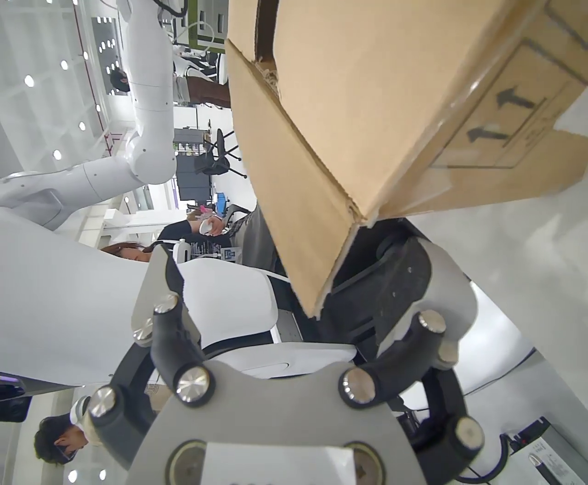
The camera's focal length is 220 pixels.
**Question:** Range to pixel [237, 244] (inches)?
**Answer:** approximately 46.4 inches

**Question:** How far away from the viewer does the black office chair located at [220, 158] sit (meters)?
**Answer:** approximately 3.378 meters

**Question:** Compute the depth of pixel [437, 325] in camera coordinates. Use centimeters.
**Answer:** approximately 6.8 centimeters

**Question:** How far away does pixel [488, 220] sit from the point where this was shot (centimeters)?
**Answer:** approximately 16.8 centimeters

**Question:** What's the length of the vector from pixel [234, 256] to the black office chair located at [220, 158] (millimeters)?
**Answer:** approximately 2666 millimeters

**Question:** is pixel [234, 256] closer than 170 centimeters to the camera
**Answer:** yes

